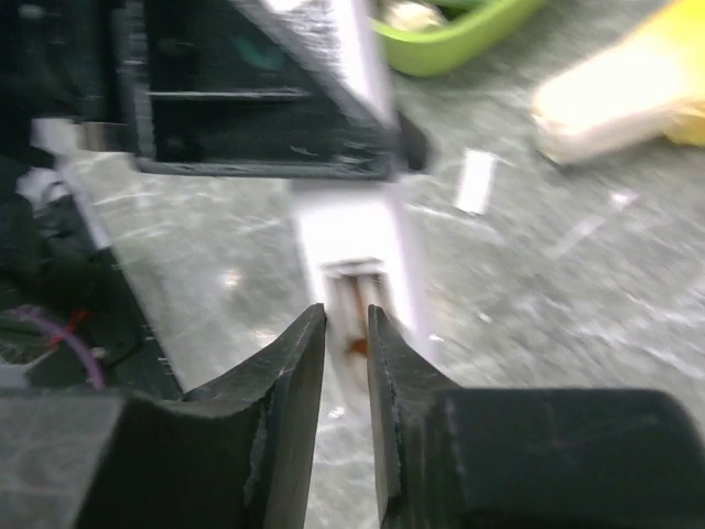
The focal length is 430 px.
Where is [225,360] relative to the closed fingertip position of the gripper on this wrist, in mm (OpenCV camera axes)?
(-118, 71, 244)

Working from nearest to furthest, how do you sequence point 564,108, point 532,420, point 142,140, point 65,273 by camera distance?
point 532,420 → point 142,140 → point 564,108 → point 65,273

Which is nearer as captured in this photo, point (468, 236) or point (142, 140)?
point (142, 140)

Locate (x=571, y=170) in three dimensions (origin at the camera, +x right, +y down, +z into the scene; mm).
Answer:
(193, -84, 394)

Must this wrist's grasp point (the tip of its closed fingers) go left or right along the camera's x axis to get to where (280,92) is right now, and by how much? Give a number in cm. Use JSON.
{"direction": "left", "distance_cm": 1.9}

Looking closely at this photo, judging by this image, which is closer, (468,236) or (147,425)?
(147,425)

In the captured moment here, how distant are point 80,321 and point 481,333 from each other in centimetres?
37.5

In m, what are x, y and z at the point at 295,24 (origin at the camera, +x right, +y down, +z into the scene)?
(-0.020, -0.072, 0.131)

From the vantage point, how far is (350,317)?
14.9 centimetres

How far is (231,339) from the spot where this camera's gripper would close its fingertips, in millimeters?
278

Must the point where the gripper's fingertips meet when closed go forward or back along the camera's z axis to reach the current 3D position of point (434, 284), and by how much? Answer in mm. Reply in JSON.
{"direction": "forward", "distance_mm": 234}

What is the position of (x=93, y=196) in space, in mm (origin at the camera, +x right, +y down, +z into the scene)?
(-293, -72, 470)

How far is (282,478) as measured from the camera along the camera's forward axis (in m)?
0.087

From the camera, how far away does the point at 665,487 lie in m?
0.029

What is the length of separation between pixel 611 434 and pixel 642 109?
0.378 m

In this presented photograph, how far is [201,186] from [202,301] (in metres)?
0.123

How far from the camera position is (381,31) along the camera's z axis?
373 millimetres

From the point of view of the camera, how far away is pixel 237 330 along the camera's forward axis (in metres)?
0.400

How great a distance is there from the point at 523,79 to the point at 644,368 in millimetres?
288

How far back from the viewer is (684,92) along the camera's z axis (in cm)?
32.1

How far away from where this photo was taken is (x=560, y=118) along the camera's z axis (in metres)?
0.341

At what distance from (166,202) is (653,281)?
46.4 cm

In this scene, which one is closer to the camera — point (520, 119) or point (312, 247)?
point (312, 247)

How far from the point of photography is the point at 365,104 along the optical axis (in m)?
0.123

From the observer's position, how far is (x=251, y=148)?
0.452ft

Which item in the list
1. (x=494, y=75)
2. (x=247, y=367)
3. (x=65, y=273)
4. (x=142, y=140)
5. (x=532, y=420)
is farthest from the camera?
(x=494, y=75)

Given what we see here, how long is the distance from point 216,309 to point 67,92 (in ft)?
0.860
